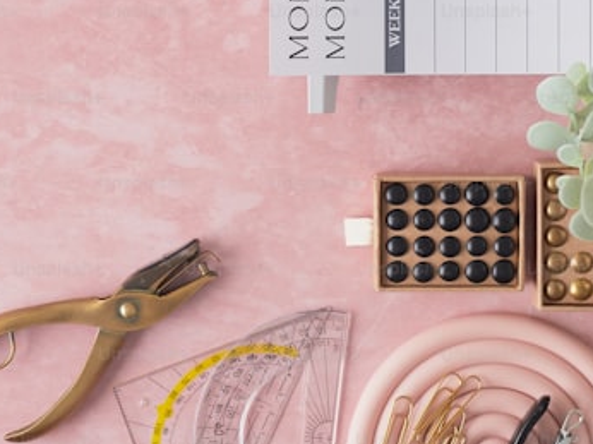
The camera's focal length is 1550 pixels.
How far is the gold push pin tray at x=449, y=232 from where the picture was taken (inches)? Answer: 28.6in
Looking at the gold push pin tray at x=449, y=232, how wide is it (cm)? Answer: 6.8cm
